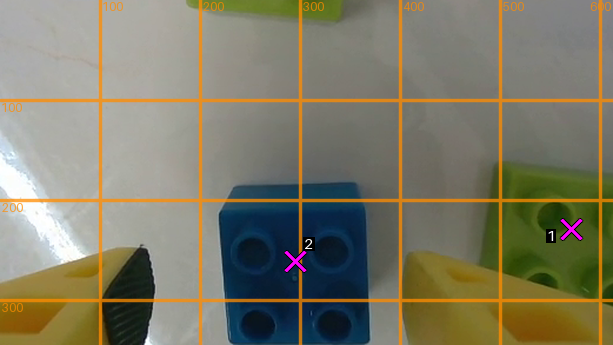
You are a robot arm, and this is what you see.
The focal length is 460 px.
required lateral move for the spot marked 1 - right
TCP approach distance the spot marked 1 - 0.8 cm
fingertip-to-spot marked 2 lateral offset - right: 0.4 cm
